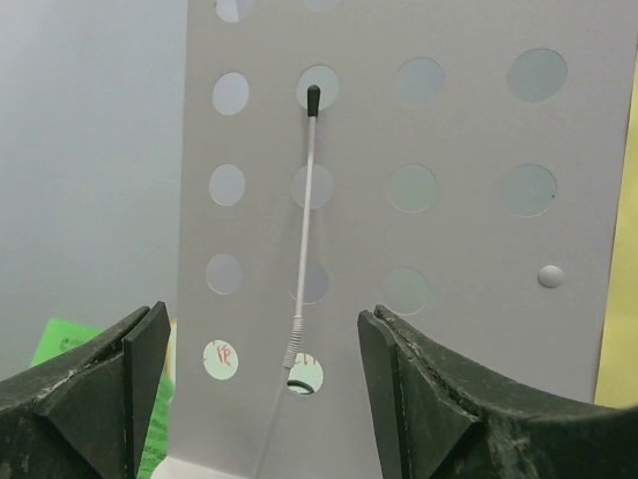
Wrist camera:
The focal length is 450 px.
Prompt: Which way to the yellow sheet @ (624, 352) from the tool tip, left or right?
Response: Right.

